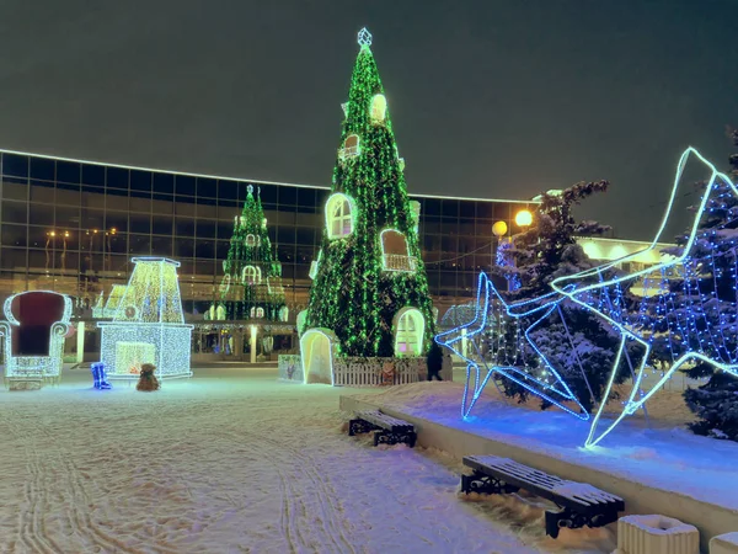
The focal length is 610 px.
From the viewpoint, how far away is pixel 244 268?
34719 millimetres

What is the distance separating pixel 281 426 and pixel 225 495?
4.41m

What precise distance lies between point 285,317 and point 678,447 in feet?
99.7

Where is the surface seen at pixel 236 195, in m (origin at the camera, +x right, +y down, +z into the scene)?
(-9.23, -5.71, 42.56)

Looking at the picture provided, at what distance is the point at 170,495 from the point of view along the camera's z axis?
20.6ft

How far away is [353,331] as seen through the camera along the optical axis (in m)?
19.0

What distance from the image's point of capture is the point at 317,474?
7.21 metres

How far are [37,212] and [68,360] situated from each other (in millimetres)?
9747

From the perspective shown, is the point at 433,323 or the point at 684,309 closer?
the point at 684,309

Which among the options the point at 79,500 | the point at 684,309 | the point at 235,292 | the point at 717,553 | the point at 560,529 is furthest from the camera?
the point at 235,292

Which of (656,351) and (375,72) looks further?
(375,72)

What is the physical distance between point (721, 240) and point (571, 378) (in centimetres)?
382

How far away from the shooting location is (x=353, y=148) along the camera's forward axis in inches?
782

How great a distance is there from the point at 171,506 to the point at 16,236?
36940 millimetres

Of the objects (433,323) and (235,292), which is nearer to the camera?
(433,323)

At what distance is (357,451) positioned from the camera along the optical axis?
8609 mm

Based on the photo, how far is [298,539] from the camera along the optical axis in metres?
4.98

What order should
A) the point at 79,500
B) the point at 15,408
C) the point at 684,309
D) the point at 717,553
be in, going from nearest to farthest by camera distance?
the point at 717,553 → the point at 79,500 → the point at 684,309 → the point at 15,408

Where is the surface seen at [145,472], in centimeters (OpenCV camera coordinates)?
(-265, 232, 725)

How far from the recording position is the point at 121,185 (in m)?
39.7

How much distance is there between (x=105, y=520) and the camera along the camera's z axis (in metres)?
5.52

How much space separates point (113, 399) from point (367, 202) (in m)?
9.40

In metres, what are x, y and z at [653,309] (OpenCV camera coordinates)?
(3.98, 0.46, 8.53)
